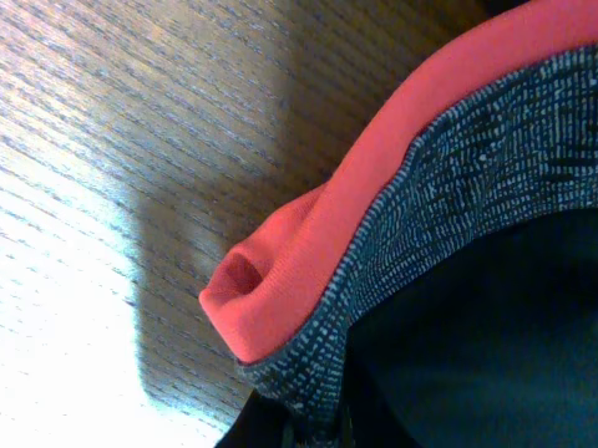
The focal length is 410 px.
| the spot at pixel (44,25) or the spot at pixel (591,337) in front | spot at pixel (44,25) |
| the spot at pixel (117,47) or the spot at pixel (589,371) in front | spot at pixel (117,47) |
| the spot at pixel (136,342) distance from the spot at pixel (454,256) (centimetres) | 7.6 |
